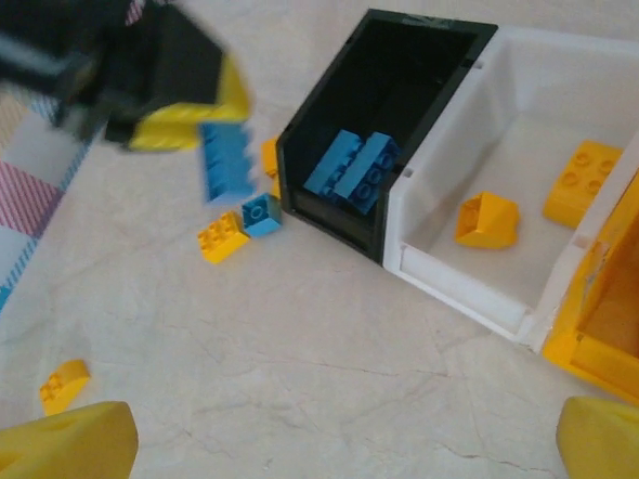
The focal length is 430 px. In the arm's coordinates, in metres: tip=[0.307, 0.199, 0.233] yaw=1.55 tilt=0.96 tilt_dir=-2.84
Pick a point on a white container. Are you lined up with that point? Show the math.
White container: at (461, 294)
Spot straight below the gripper: (485, 444)
Gap right in the picture ≈ 0.004 m
Gap up in the picture ≈ 0.089 m
Picture right, in the arm's axes = (cos(yaw), sin(yaw)) = (cos(1.55), sin(1.55)) = (0.021, 1.000)
Picture up, in the arm's axes = (-sin(yaw), cos(yaw)) = (-1.000, 0.021)
Move = gap right · picture right + gap up · picture up = 0.004 · (0.021, 1.000) + 0.089 · (-1.000, 0.021) = (-0.089, 0.006) m
Goal = tip + move = (0.307, 0.199) + (-0.089, 0.006) = (0.218, 0.205) m
Length of the move = √((-0.089)² + 0.006²) = 0.089 m
Lined up (within 0.02 m)? 0.089 ≥ 0.02, so no
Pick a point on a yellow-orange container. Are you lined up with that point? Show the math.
Yellow-orange container: at (602, 363)
Spot straight below the gripper: (485, 444)
Gap right in the picture ≈ 0.072 m
Gap up in the picture ≈ 0.038 m
Picture right, in the arm's axes = (cos(yaw), sin(yaw)) = (cos(1.55), sin(1.55)) = (0.021, 1.000)
Picture up, in the arm's axes = (-sin(yaw), cos(yaw)) = (-1.000, 0.021)
Move = gap right · picture right + gap up · picture up = 0.072 · (0.021, 1.000) + 0.038 · (-1.000, 0.021) = (-0.036, 0.073) m
Goal = tip + move = (0.307, 0.199) + (-0.036, 0.073) = (0.271, 0.272) m
Length of the move = √((-0.036)² + 0.073²) = 0.081 m
Lined up (within 0.02 m)? 0.081 ≥ 0.02, so no
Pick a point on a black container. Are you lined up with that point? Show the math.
Black container: at (321, 103)
Spot straight below the gripper: (485, 444)
Gap right in the picture ≈ -0.082 m
Gap up in the picture ≈ 0.257 m
Picture right, in the arm's axes = (cos(yaw), sin(yaw)) = (cos(1.55), sin(1.55)) = (0.021, 1.000)
Picture up, in the arm's axes = (-sin(yaw), cos(yaw)) = (-1.000, 0.021)
Move = gap right · picture right + gap up · picture up = -0.082 · (0.021, 1.000) + 0.257 · (-1.000, 0.021) = (-0.259, -0.077) m
Goal = tip + move = (0.307, 0.199) + (-0.259, -0.077) = (0.048, 0.122) m
Length of the move = √((-0.259)² + (-0.077)²) = 0.270 m
Lined up (within 0.02 m)? 0.270 ≥ 0.02, so no
